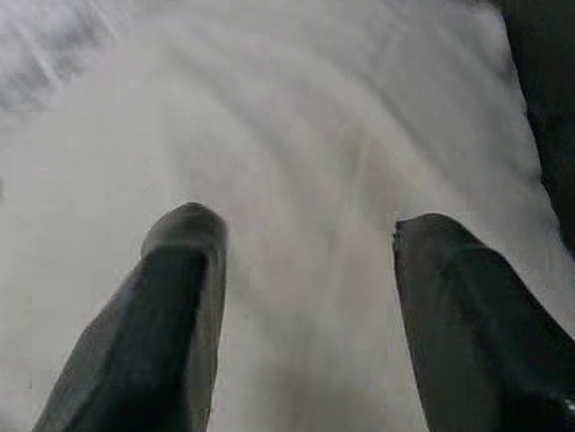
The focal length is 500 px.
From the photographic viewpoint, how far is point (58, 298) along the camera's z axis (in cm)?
16.1

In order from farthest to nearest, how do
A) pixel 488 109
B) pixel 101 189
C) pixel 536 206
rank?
pixel 488 109 > pixel 536 206 > pixel 101 189

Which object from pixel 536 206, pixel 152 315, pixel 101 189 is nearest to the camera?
pixel 152 315

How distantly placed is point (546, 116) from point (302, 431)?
34.0 centimetres

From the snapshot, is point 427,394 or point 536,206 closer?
point 427,394

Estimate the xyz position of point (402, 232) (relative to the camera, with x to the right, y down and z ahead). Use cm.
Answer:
(2.4, 0.3, 10.6)

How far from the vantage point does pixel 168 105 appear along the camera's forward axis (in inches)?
8.76

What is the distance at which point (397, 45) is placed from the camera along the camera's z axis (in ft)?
1.062

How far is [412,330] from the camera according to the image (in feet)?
0.299

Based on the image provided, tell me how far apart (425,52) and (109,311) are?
12.27 inches

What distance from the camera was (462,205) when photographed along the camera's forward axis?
0.219 metres

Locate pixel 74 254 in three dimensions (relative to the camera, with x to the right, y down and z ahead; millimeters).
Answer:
(-73, 13, 171)

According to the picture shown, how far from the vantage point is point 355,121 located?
0.241m

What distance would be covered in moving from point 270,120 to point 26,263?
12.6 centimetres

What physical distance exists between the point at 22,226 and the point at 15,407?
0.194 ft

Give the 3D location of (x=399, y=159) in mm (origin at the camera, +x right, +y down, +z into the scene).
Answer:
(50, -25, 226)

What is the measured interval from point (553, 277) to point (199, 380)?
0.641 feet

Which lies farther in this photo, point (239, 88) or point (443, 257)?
point (239, 88)

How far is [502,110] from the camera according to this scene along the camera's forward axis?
320mm

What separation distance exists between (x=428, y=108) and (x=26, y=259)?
0.210 metres

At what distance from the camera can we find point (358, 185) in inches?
8.15

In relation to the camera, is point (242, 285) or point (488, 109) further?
point (488, 109)

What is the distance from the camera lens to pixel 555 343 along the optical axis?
0.063 meters
